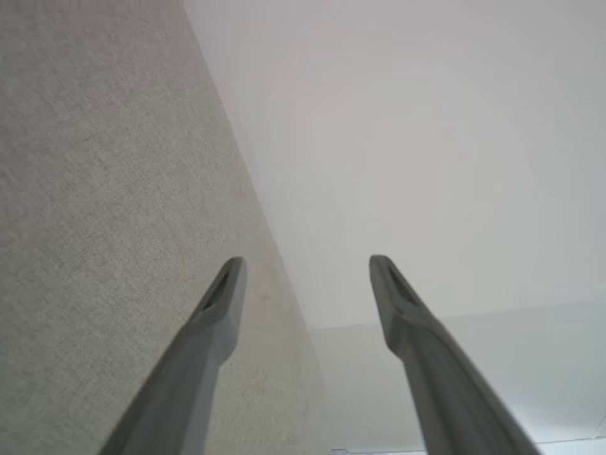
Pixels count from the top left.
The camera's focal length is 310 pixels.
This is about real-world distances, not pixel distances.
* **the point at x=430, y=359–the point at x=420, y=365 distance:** 3mm.
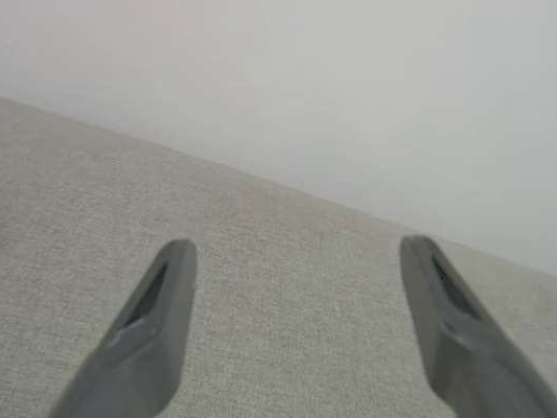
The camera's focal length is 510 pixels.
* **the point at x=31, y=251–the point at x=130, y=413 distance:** 247mm.
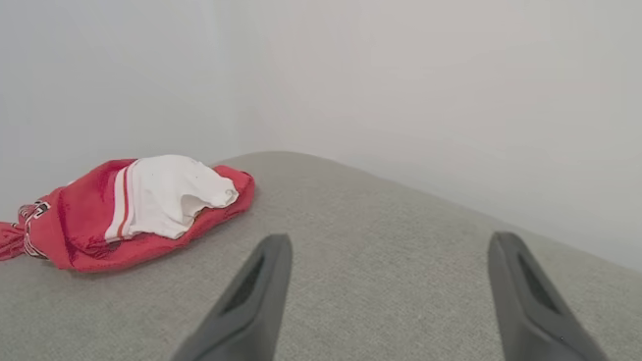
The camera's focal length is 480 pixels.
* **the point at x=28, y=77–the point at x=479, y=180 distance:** 771mm.
